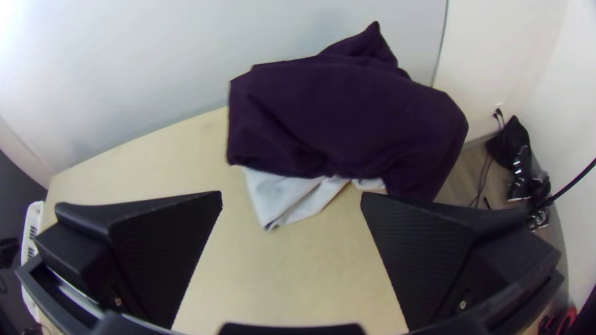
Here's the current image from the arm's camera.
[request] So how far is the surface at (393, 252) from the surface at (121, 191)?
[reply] That's roughly 50.8 cm.
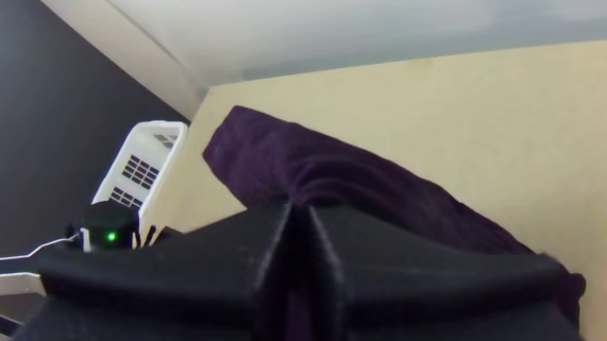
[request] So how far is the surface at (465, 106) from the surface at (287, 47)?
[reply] That's roughly 53.6 cm.
